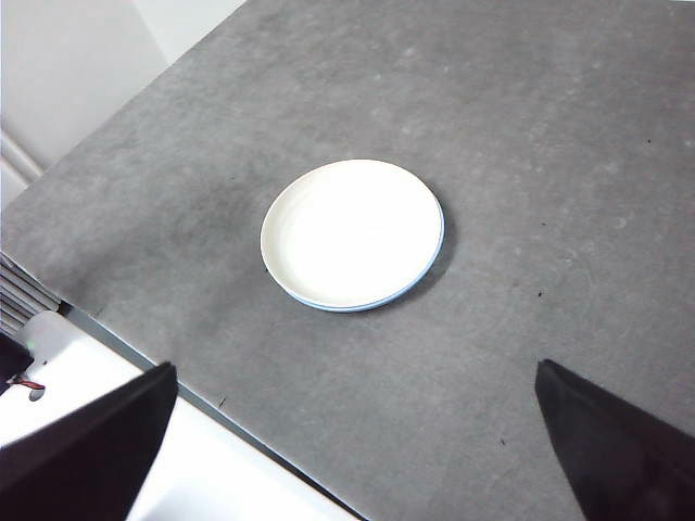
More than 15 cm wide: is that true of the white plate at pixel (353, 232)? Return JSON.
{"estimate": true}
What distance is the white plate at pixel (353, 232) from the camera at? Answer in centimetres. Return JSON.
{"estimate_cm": 56.0}
